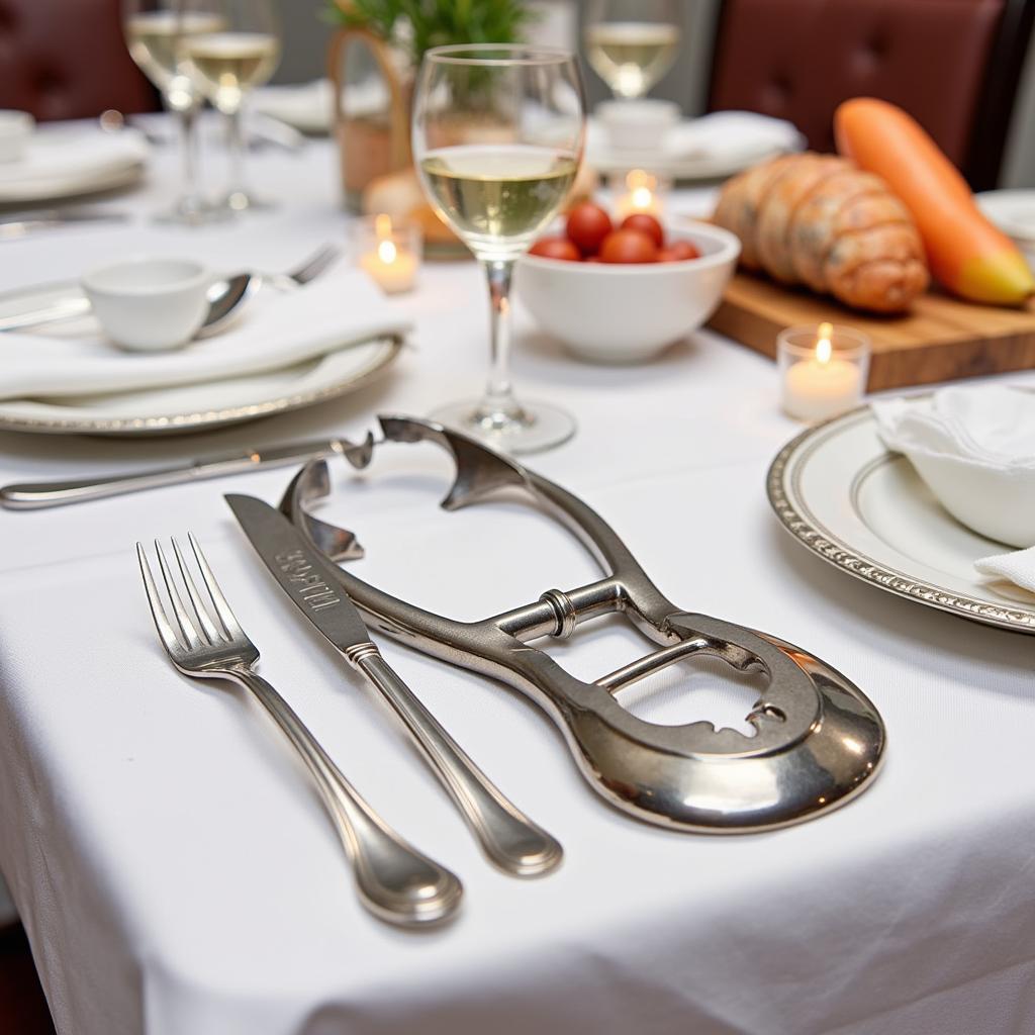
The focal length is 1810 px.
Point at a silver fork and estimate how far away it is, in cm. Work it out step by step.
Location: (351, 817)
Edges: (136, 544), (435, 919)
Apparent size = sqrt((435 - 136)**2 + (919 - 544)**2) = 480 px
True size ~ 16.2 cm
Distance = focal length * true size / apparent size = 1810 * 16.2 / 480 = 61.1 cm
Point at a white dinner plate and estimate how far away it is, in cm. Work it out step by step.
Location: (679, 156)
Edges: (586, 154), (800, 149)
Apparent size = sqrt((800 - 586)**2 + (154 - 149)**2) = 214 px
True size ~ 18.2 cm
Distance = focal length * true size / apparent size = 1810 * 18.2 / 214 = 153.9 cm
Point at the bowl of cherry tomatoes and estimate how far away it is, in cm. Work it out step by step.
Location: (624, 283)
Edges: (516, 293), (732, 270)
Apparent size = sqrt((732 - 516)**2 + (293 - 270)**2) = 217 px
True size ~ 12.3 cm
Distance = focal length * true size / apparent size = 1810 * 12.3 / 217 = 102.6 cm
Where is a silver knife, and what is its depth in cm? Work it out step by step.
Location: (413, 716)
Edges: (236, 494), (537, 873)
Apparent size = sqrt((537 - 236)**2 + (873 - 494)**2) = 484 px
True size ~ 17.7 cm
Distance = focal length * true size / apparent size = 1810 * 17.7 / 484 = 66.2 cm
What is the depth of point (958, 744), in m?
0.664
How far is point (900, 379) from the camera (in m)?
1.030
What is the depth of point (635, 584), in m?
0.729
